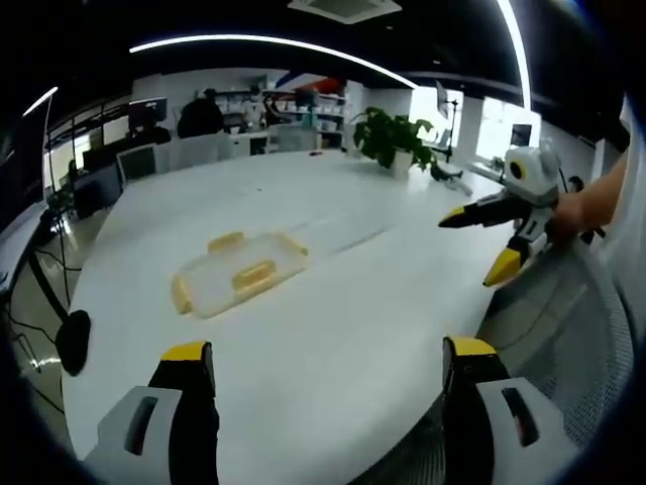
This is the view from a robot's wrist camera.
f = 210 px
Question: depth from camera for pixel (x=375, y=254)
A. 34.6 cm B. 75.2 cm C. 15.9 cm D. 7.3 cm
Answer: A

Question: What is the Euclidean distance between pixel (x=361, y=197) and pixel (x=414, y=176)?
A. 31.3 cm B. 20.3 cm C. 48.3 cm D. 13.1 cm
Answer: C

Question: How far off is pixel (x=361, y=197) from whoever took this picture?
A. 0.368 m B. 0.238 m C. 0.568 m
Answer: C

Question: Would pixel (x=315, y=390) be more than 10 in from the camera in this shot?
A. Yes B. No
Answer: B

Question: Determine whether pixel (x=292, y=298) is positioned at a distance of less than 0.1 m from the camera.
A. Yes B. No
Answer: B

